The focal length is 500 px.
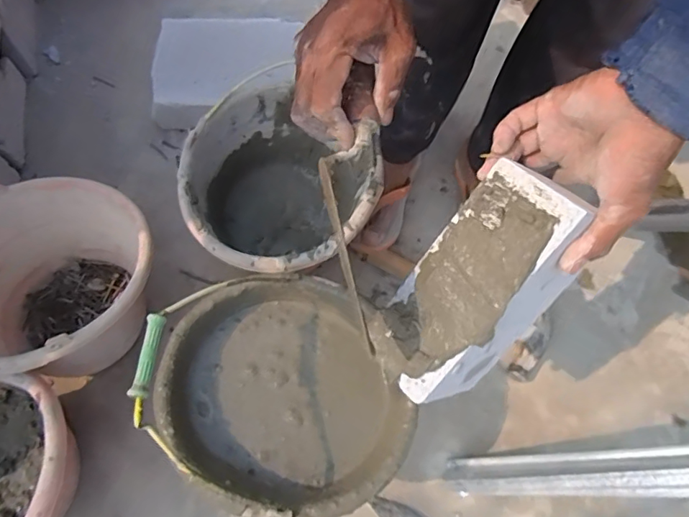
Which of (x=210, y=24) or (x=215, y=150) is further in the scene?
(x=210, y=24)

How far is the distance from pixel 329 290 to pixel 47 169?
0.60 meters

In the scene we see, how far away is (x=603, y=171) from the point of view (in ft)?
1.14

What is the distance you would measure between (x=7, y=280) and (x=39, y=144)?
0.992ft

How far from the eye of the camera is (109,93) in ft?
3.01

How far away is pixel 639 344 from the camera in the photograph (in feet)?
2.71

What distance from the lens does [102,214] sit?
26.37 inches

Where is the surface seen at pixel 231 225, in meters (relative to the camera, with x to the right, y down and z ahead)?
(-0.188, -0.056, 0.803)

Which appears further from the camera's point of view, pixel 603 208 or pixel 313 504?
pixel 313 504

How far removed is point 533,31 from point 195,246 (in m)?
0.61

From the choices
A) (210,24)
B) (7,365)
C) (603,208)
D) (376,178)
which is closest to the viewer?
(603,208)

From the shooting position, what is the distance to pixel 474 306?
38.6 centimetres

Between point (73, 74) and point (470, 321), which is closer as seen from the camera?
point (470, 321)

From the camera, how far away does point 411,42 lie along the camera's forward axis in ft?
1.29

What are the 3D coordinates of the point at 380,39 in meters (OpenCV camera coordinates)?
(0.026, -0.169, 0.378)

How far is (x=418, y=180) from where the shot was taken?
2.896ft

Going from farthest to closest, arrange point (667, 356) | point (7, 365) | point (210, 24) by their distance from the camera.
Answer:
point (210, 24)
point (667, 356)
point (7, 365)

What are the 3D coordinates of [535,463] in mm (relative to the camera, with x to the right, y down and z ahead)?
(226, 245, 642)

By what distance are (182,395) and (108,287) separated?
11.28 inches

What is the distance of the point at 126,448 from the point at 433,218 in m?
0.61

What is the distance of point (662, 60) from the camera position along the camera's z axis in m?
0.30

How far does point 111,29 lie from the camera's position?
973mm

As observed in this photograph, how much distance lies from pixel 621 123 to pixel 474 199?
0.11 metres
